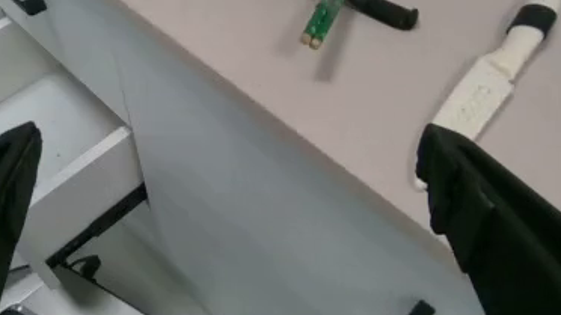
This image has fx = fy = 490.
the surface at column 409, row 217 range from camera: 28.0 cm.
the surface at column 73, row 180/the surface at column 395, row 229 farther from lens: The surface at column 73, row 180.
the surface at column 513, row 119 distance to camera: 32.0 cm.
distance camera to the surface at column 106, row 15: 40.8 cm.
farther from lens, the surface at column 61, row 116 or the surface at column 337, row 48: The surface at column 61, row 116.
